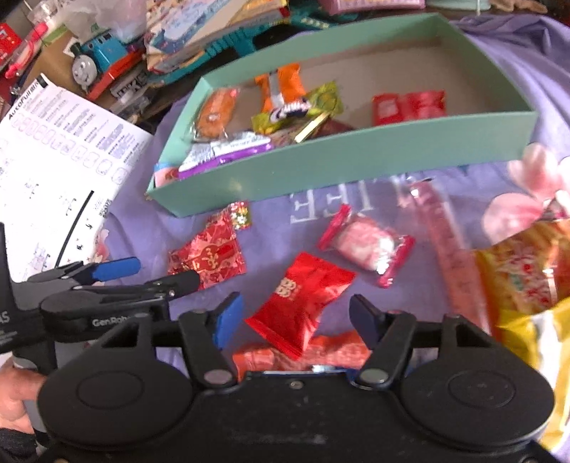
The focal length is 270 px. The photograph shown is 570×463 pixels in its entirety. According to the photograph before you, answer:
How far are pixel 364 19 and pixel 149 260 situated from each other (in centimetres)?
55.1

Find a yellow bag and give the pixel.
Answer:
[527, 278]

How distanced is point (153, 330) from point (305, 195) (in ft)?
0.62

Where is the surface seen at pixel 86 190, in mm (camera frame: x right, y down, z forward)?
(-448, -96, 431)

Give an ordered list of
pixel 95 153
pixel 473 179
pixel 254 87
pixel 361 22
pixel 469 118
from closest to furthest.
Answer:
pixel 469 118 < pixel 473 179 < pixel 361 22 < pixel 254 87 < pixel 95 153

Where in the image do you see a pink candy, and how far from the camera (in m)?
[367, 244], 0.183 m

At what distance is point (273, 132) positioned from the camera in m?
0.28

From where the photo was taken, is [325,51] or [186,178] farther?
[325,51]

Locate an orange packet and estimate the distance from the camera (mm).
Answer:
[283,358], 164 mm

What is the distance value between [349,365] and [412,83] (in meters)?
0.30

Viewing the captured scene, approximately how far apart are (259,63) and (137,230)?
30.0 cm

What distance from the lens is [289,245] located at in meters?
0.22

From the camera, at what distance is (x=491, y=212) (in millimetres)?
165

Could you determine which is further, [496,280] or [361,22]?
[361,22]

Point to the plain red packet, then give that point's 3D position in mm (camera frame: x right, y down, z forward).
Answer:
(301, 301), at (4, 44, 173)

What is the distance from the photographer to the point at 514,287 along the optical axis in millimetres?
114

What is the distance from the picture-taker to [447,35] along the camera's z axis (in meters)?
0.23

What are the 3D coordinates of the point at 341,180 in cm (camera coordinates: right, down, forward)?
(4.1, -4.8, 22.6)

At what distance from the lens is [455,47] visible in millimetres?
226

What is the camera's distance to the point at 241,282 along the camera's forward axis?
222 mm

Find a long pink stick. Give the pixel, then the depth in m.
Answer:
(452, 249), 0.157 m

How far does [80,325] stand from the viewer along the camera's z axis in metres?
0.11
